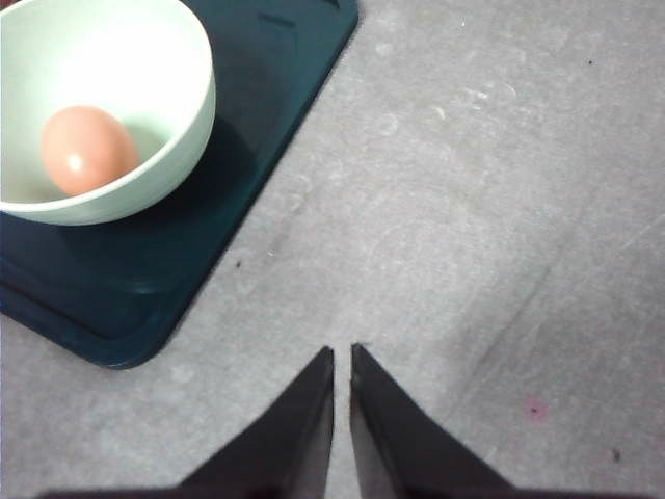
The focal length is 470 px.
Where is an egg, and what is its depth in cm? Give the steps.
Pixel: (88, 150)
Edge pixels: (44, 167), (122, 128)
Size in the image = sqrt((122 - 44)**2 + (167 - 128)**2) = 87 px
Actual size ~ 4.1 cm
Distance from the camera = focal length * actual size / size in the image = 470 * 4.1 / 87 = 22.1 cm
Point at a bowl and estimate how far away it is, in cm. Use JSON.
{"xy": [177, 93], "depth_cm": 25.6}
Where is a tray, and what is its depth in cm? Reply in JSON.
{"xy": [125, 282], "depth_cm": 24.1}
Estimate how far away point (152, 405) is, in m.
0.221
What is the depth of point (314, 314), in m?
0.233
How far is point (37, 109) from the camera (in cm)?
24.8
